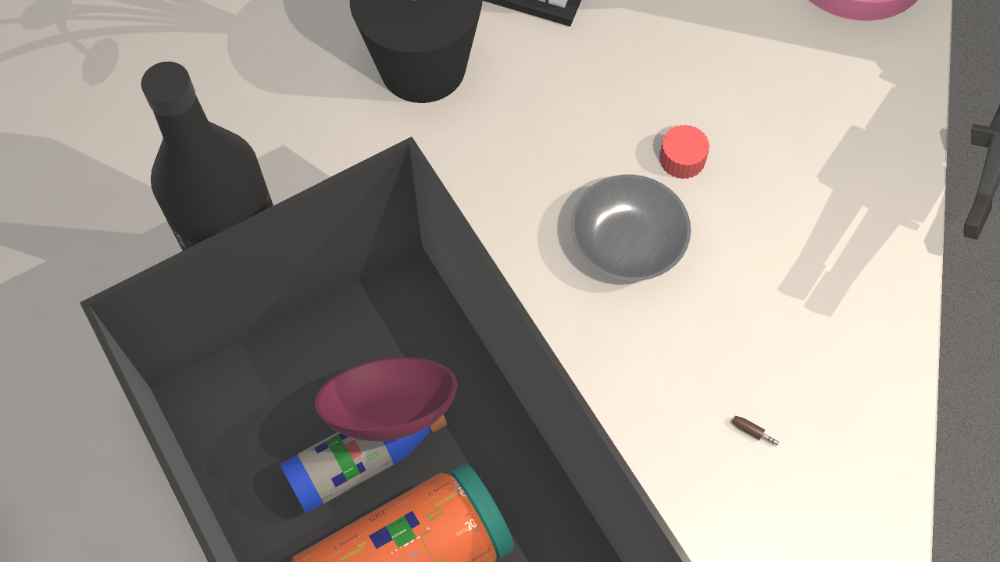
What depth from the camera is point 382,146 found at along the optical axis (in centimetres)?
111.0

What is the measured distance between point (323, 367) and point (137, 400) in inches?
8.16

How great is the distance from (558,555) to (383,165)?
0.322 meters

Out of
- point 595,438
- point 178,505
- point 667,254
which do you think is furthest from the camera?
point 667,254

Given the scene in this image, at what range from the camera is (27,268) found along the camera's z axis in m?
1.059

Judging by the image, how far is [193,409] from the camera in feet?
3.291

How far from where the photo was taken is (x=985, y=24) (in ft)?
7.063

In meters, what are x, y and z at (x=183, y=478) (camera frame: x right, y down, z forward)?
(-0.219, 0.137, 0.870)

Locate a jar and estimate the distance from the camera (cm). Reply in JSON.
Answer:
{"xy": [423, 527], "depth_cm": 88.3}

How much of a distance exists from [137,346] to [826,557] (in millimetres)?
546

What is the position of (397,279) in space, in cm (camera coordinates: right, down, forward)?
(-8.6, -0.1, 105.1)

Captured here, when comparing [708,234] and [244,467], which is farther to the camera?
[708,234]

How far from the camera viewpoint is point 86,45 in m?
1.155

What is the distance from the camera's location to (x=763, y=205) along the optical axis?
3.558 ft

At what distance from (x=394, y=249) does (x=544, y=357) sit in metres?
0.233

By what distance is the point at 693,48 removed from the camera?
1.153 m

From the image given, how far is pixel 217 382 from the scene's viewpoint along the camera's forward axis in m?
1.013

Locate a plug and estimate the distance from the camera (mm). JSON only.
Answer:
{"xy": [752, 429], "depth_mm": 990}

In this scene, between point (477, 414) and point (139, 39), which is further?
point (139, 39)
